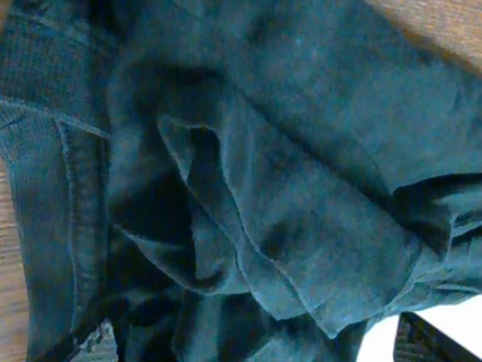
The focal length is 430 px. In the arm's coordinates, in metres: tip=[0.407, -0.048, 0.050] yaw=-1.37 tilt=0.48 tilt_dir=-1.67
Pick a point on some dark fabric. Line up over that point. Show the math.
Dark fabric: at (323, 187)
Where the gripper would land: (203, 247)
Gap right in the picture ≈ 0.045 m
Gap up in the picture ≈ 0.002 m
Picture right, in the arm's axes = (cos(yaw), sin(yaw)) = (cos(-1.37), sin(-1.37)) = (0.199, -0.980)
Picture up, in the arm's axes = (-sin(yaw), cos(yaw)) = (0.980, 0.199)
Move = gap right * picture right + gap up * picture up = 0.045 * (0.199, -0.980) + 0.002 * (0.980, 0.199) = (0.011, -0.044) m
New position = tip + move = (0.407, -0.048) + (0.011, -0.044) = (0.418, -0.092) m
Length of the move = sqrt(0.011^2 + (-0.044)^2) = 0.045 m
Already lined up (within 0.02 m)? 0.045 >= 0.02, so no
